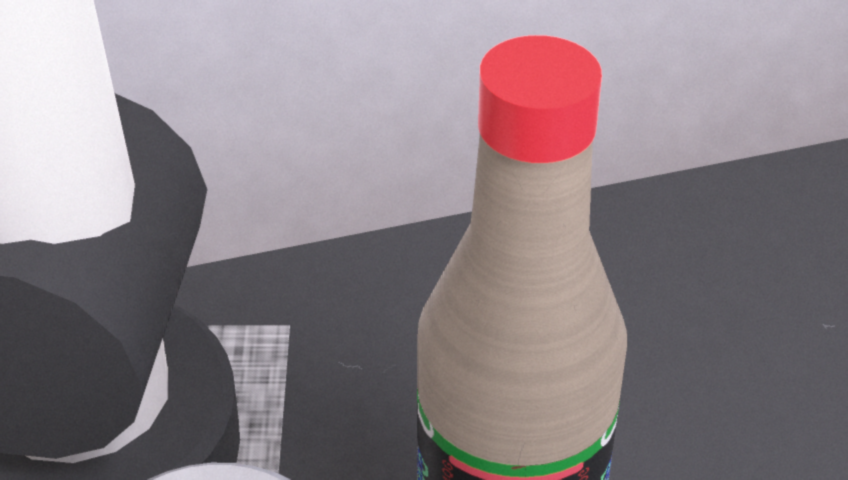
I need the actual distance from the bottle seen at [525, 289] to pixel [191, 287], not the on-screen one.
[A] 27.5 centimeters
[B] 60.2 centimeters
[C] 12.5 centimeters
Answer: [A] 27.5 centimeters
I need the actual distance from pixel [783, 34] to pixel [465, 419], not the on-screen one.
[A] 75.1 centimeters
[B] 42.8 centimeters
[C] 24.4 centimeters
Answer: [A] 75.1 centimeters
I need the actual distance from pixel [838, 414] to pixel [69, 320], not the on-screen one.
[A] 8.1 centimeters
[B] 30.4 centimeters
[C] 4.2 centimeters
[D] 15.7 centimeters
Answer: [B] 30.4 centimeters
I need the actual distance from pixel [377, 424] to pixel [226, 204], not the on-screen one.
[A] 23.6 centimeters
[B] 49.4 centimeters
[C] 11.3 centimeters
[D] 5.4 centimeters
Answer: [B] 49.4 centimeters
